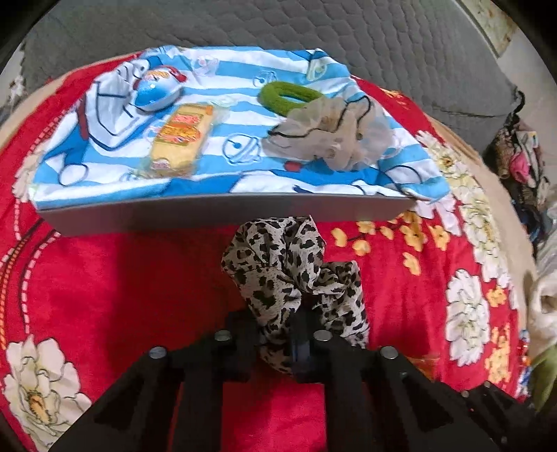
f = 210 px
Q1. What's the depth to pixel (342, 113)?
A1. 14.8 centimetres

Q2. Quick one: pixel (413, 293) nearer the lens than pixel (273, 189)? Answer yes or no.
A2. No

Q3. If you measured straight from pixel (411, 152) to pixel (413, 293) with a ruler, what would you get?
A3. 12.7 centimetres

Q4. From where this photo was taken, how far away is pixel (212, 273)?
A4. 12.7 centimetres

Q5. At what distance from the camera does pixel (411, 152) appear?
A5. 15.9 centimetres

